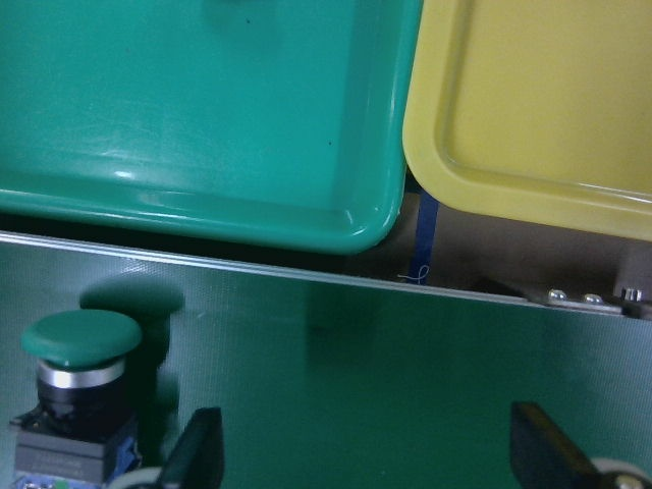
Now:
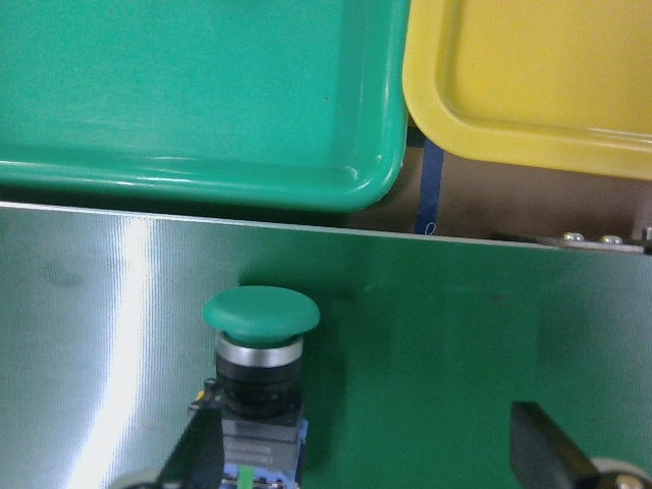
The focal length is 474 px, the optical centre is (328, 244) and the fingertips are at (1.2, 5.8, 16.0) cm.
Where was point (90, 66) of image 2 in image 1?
[105, 102]
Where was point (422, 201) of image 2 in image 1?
[417, 244]
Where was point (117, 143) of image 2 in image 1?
[127, 176]
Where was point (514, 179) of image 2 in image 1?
[506, 229]
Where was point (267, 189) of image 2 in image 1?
[267, 230]
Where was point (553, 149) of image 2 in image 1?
[546, 206]
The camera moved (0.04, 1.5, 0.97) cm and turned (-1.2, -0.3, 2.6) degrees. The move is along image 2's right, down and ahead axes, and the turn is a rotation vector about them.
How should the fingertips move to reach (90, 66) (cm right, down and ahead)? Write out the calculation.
In image 1: (105, 102)
Lens distortion: small
With the camera's turn undone = (105, 102) rotated by (1.2, 0.3, -2.6) degrees = (100, 102)
Shift in y = 102 - 66 = 36 px
Pixels from centre = 102 - 244 = -142 px
Depth = (focal length · move down - pixels from centre · move ahead) / shift = (474 · 1.5 - (-142) · 0.97) / 36 = (711 - (-137.74)) / 36 = 848.74 / 36 = 23.6 cm
Right of the camera = (x - centre x) · depth / focal length = (90 - 328) · 23.6 / 474 = -11.8 cm
Down from the camera = (y - centre y) · depth / focal length = (66 - 244) · 23.6 / 474 = -8.9 cm
From the fingertips = (right, down, depth) - fingertips = (-11.8, -8.9, 23.6) - (1.2, 5.8, 16.0) = (-13.0, -14.7, 7.6) cm
Between the fingers? no
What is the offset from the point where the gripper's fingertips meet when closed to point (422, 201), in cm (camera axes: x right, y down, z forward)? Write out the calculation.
In image 1: (417, 244)
Lens distortion: small
With the camera's turn undone = (417, 244) rotated by (1.2, 0.3, -2.6) degrees = (419, 230)
Shift in y = 230 - 201 = 29 px
Pixels from centre = 230 - 244 = -14 px
Depth = (focal length · move down - pixels from centre · move ahead) / shift = (474 · 1.5 - (-14) · 0.97) / 29 = (711 - (-13.58)) / 29 = 724.58 / 29 = 25.0 cm
Right of the camera = (x - centre x) · depth / focal length = (422 - 328) · 25.0 / 474 = 5.0 cm
Down from the camera = (y - centre y) · depth / focal length = (201 - 244) · 25.0 / 474 = -2.3 cm
From the fingertips = (right, down, depth) - fingertips = (5.0, -2.3, 25.0) - (1.2, 5.8, 16.0) = (3.8, -8.1, 9.0) cm
Between the fingers? no
